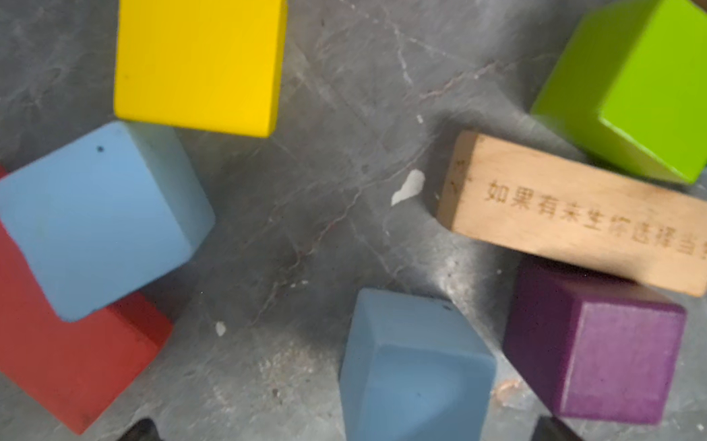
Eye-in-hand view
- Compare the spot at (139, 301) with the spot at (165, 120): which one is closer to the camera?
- the spot at (165, 120)
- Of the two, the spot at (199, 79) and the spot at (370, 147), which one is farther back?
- the spot at (370, 147)
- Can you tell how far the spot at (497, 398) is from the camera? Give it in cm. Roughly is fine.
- about 14 cm
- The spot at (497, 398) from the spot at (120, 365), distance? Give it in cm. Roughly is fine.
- about 11 cm
